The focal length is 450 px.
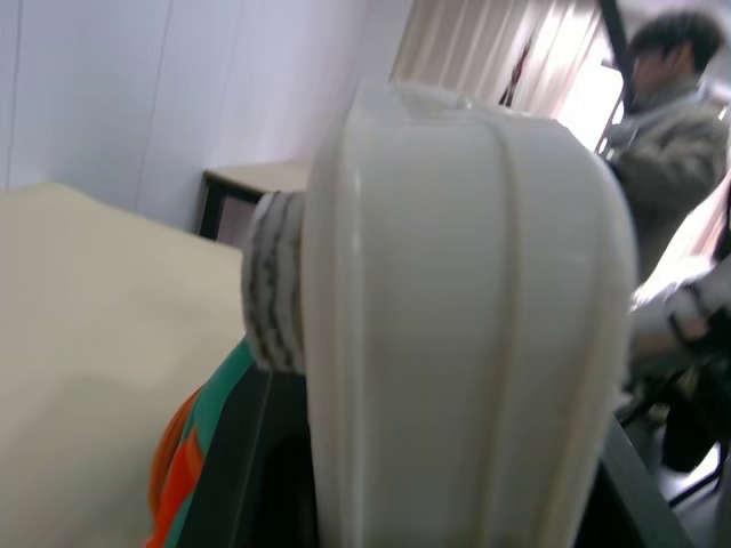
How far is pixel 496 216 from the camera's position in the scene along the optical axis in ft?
0.196

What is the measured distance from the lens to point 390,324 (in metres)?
0.058

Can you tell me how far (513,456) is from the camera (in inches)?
2.53

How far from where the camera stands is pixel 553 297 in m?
0.059

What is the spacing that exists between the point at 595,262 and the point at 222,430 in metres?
0.057

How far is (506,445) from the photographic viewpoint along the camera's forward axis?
6.4 cm

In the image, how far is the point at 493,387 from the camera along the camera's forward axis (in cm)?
6.1

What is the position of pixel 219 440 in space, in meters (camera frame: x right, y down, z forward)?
(-0.021, 0.024, 0.064)

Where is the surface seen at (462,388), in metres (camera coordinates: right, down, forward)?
(0.013, 0.015, 0.061)

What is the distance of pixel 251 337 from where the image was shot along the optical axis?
6.5 cm

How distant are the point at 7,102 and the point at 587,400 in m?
0.810

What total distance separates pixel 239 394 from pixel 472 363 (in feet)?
0.115

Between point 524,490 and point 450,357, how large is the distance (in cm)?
2.6

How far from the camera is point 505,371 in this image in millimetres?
60
